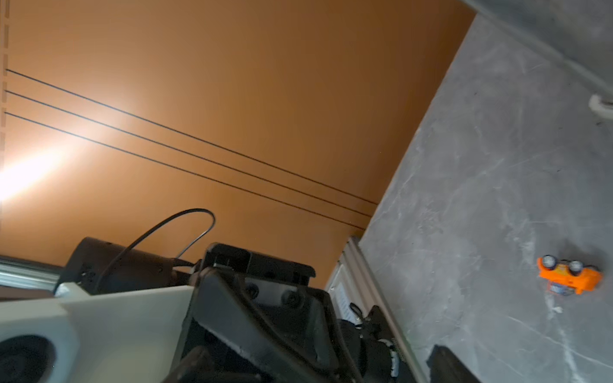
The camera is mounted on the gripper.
Prompt: Report the depth value at the point at x=571, y=347. Tell me briefly.
Response: 27.1 centimetres.

Prompt: How far is the point at x=327, y=149 from where the picture was taken? Answer in a sentence.
Response: The depth is 65.5 centimetres.

Prompt: Any idea how far the point at x=110, y=49 is from the point at x=571, y=347? Tell me briefly.
Response: About 75.8 centimetres, straight-line.

